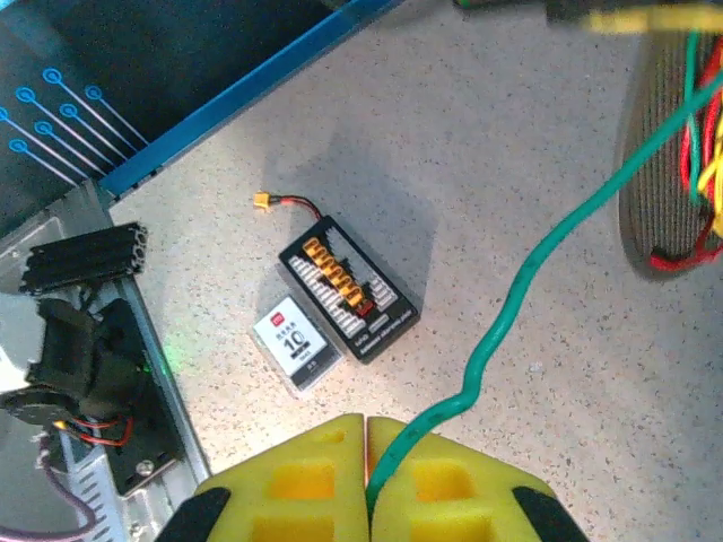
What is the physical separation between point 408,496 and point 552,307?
348 mm

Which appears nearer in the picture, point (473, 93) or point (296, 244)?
point (296, 244)

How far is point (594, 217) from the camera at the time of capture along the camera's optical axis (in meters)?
0.394

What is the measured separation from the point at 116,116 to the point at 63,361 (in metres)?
0.366

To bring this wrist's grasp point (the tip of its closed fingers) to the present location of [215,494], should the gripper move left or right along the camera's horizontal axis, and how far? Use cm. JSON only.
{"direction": "left", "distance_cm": 2.2}

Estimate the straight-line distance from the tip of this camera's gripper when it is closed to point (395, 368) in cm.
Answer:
29.9

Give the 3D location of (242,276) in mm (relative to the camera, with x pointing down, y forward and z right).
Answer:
(1, 468, -128)

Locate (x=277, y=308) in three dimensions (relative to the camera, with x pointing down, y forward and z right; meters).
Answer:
(0.032, 0.428, -0.083)

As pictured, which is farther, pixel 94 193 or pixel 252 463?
pixel 94 193

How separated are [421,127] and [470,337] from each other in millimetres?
241

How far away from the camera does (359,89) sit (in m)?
0.532

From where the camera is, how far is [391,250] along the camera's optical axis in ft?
1.425

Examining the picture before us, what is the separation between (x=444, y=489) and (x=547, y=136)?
0.441 m

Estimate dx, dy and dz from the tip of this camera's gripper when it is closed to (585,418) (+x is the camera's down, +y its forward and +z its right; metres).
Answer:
(0.074, 0.241, 0.168)

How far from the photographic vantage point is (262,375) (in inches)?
16.42

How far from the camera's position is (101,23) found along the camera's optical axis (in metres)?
0.477

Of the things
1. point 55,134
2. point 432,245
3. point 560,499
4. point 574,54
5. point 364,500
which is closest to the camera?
point 364,500

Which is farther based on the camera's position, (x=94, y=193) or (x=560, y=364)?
(x=94, y=193)

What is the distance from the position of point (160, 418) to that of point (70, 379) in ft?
0.357

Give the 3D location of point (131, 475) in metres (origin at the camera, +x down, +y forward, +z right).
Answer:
(0.183, 0.400, -0.212)

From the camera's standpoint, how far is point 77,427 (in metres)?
0.434

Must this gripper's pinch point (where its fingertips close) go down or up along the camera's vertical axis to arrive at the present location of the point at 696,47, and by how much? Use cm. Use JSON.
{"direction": "up", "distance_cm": 11.4}

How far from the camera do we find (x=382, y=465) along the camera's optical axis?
6.9 centimetres

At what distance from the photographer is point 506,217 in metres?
0.416

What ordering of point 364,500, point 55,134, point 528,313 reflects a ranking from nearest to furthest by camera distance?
1. point 364,500
2. point 528,313
3. point 55,134

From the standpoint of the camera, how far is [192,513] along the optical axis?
0.190 ft

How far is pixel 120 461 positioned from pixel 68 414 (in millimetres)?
86
